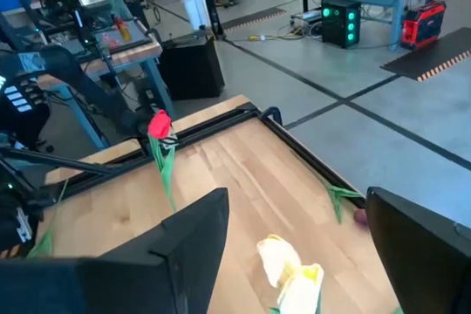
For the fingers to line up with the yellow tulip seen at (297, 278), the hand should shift 1.3 cm right.
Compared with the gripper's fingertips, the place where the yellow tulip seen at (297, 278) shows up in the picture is lower.
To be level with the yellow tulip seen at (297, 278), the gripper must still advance 8.0 cm.
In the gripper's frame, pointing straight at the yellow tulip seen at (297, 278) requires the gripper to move down.
